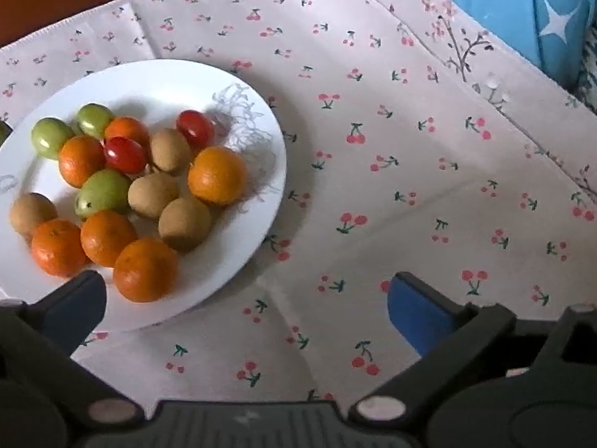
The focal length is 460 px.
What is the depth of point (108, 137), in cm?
27.4
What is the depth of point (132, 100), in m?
0.320
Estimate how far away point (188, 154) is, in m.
0.270
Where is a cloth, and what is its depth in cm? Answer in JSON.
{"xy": [421, 134], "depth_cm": 27.8}
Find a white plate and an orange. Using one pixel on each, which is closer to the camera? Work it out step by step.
White plate: pixel (151, 92), depth ≈ 32.1 cm
Orange: pixel (145, 272), depth ≈ 20.6 cm
Compare the depths: 20.6 < 32.1
Answer: orange
